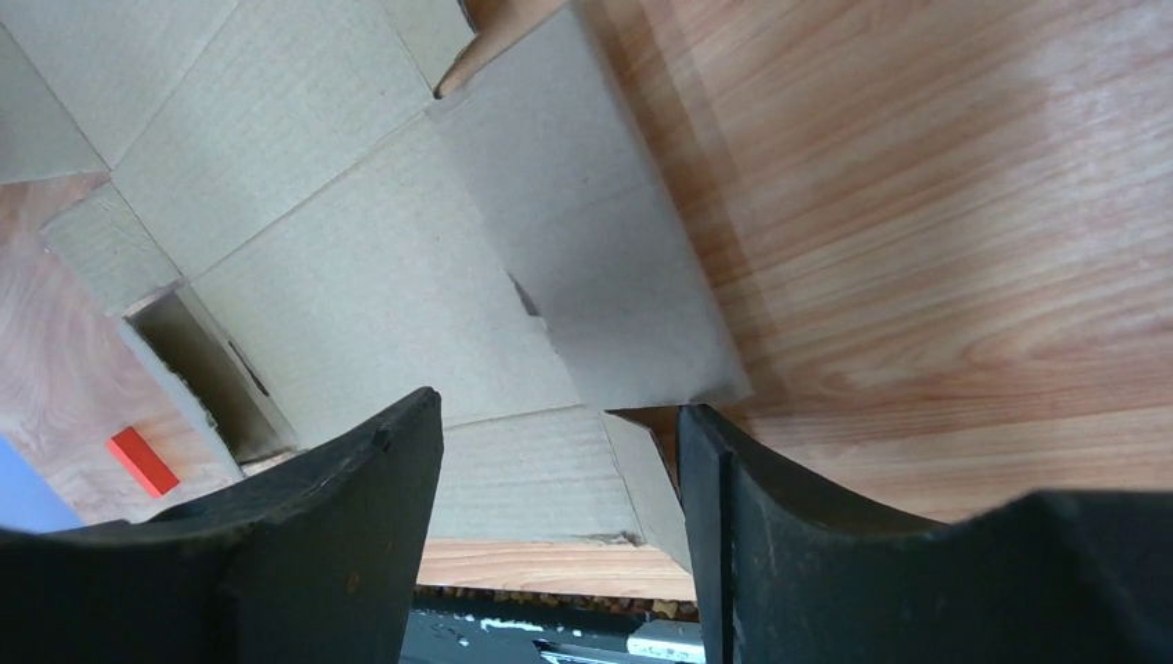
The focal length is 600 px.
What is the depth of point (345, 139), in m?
0.166
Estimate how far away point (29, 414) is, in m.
0.506
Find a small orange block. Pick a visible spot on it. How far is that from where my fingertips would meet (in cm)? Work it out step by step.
Where the fingertips would meet: at (556, 400), depth: about 14.9 cm
Small orange block: at (127, 446), depth: about 39.0 cm
Forward = object depth - fingertip depth = 39.0 - 14.9 = 24.1 cm
Right of the fingertips: about -29.5 cm
Down from the fingertips: about 6.0 cm
Total distance = sqrt(forward^2 + right^2 + down^2) = sqrt(24.1^2 + (-29.5)^2 + 6.0^2) = 38.6 cm
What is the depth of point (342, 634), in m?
0.088
